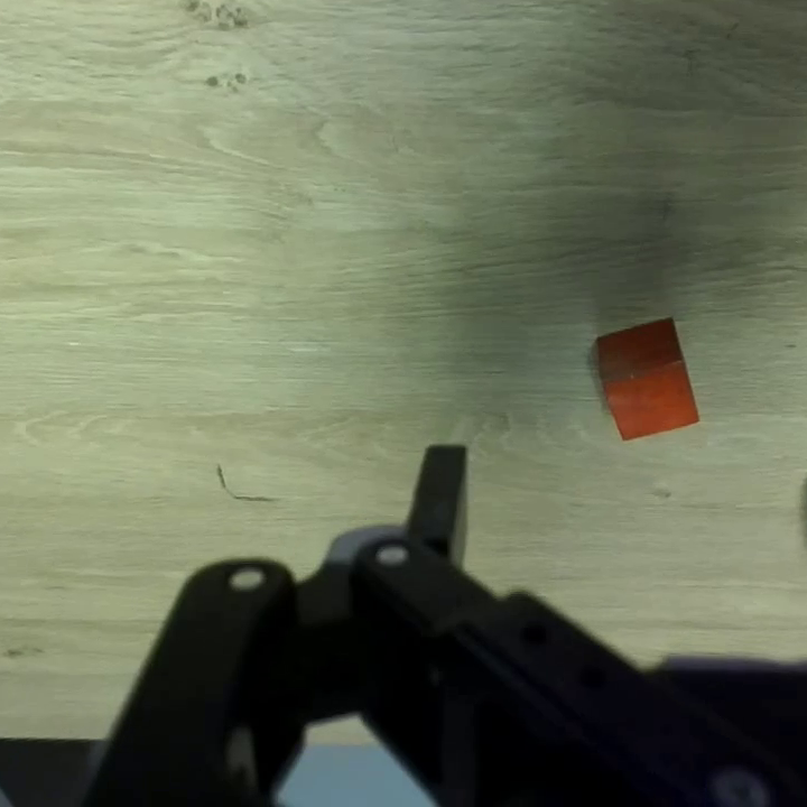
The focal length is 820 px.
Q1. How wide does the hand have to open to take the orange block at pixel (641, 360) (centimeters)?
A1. approx. 4.2 centimeters

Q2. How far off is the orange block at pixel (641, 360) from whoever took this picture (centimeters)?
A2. approx. 40.5 centimeters

